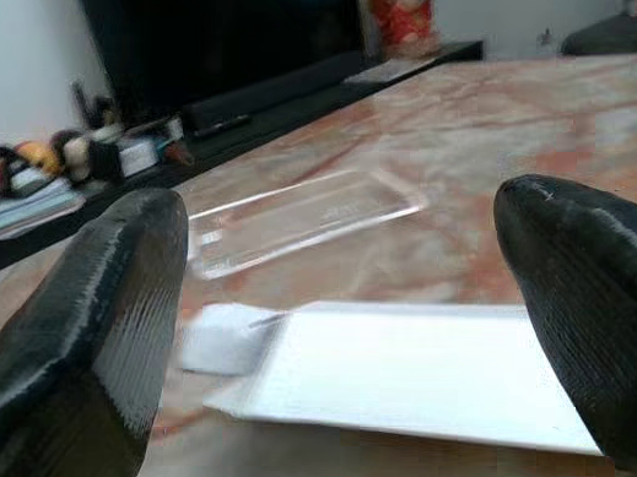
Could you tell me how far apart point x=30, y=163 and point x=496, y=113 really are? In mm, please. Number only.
1055
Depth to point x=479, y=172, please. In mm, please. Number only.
436
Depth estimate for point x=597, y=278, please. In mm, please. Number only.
69
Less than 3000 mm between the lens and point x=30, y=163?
Yep
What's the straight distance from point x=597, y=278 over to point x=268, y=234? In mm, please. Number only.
337
